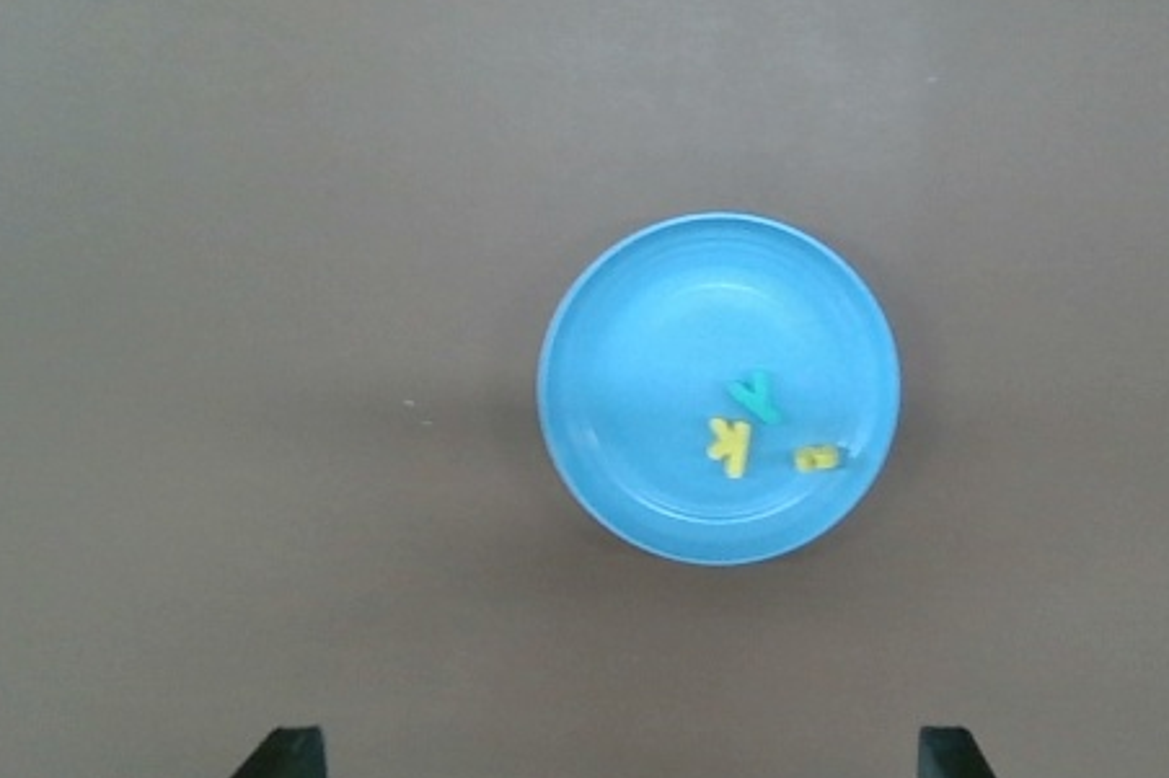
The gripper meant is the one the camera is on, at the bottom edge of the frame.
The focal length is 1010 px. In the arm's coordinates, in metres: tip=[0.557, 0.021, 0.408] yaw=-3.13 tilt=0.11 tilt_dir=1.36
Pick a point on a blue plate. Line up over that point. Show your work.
Blue plate: at (717, 373)
Where the gripper would land: (686, 339)
Error right in the image ≈ 0.017 m
Error up in the image ≈ -0.020 m
Image right, in the arm's axes = (cos(yaw), sin(yaw)) = (cos(-3.13), sin(-3.13)) = (-1.000, -0.012)
Image up, in the arm's axes = (-sin(yaw), cos(yaw)) = (0.012, -1.000)
Move = error right × image right + error up × image up = 0.017 × (-1.000, -0.012) + (-0.020) × (0.012, -1.000) = (-0.017, 0.020) m
Target = tip + move = (0.557, 0.021) + (-0.017, 0.020) = (0.540, 0.041) m
Distance to move = √((-0.017)² + 0.020²) = 0.026 m
Already lined up (within 0.02 m)? 0.026 ≥ 0.02, so no
